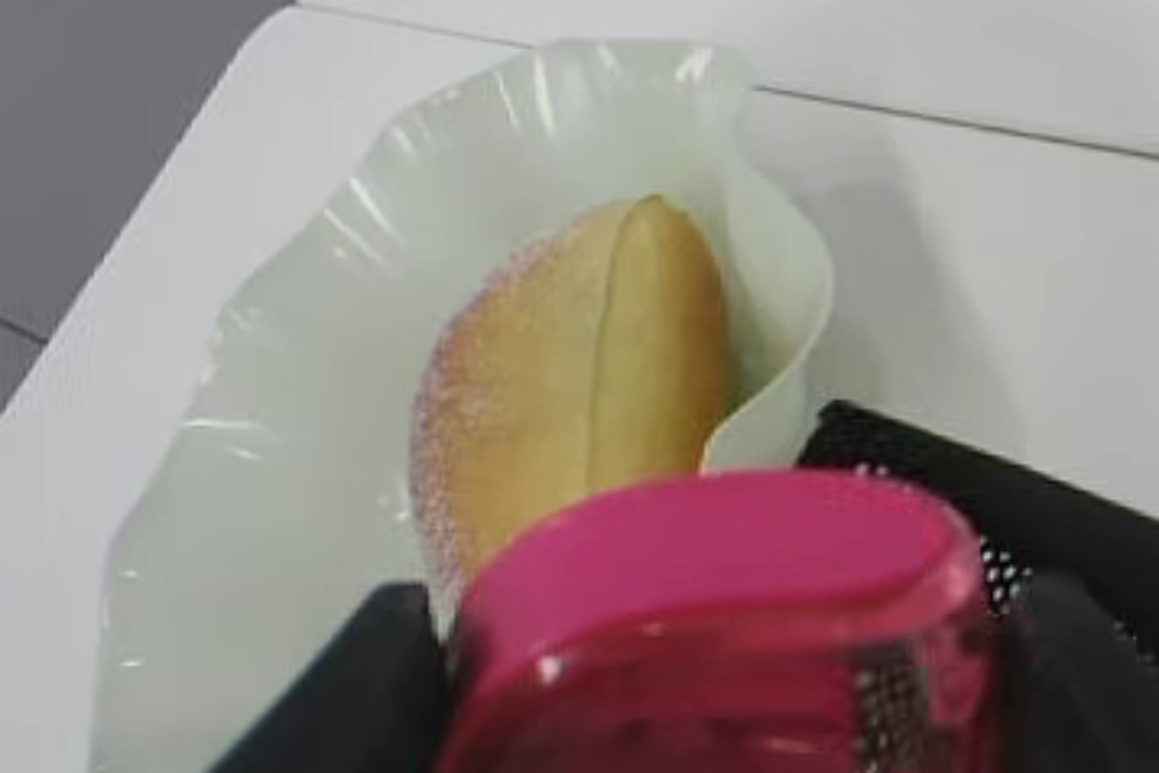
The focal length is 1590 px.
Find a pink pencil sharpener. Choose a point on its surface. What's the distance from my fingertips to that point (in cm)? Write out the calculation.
Where the fingertips would meet: at (713, 626), depth ≈ 12.1 cm
Pink pencil sharpener: at (715, 738), depth ≈ 10.4 cm
Forward = object depth - fingertip depth = 10.4 - 12.1 = -1.7 cm
Right of the fingertips ≈ 0.0 cm
Down from the fingertips ≈ 0.4 cm
Straight-line distance = √(forward² + right² + down²) = √((-1.7)² + 0.0² + 0.4²) = 1.7 cm
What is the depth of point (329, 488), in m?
0.430
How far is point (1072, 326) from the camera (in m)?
0.317
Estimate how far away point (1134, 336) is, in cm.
30.6
